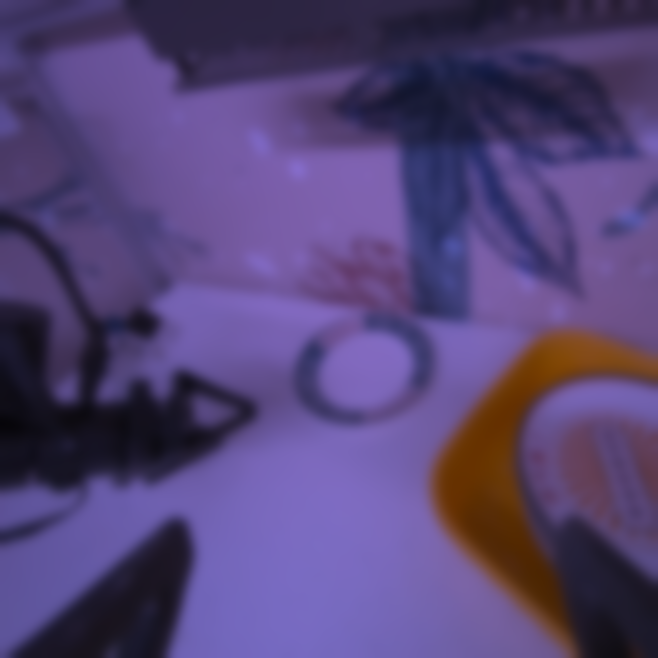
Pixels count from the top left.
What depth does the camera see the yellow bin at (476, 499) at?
approximately 35.2 cm
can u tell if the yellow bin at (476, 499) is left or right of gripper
right
